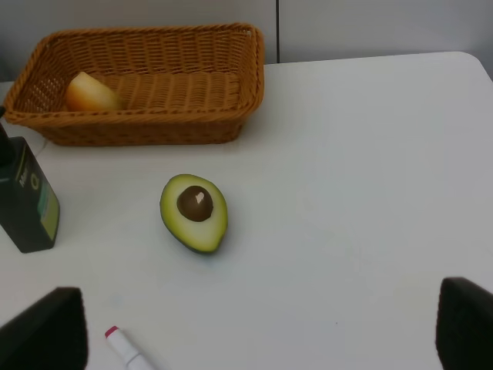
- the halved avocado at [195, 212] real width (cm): 7.2
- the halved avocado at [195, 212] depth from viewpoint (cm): 44.0
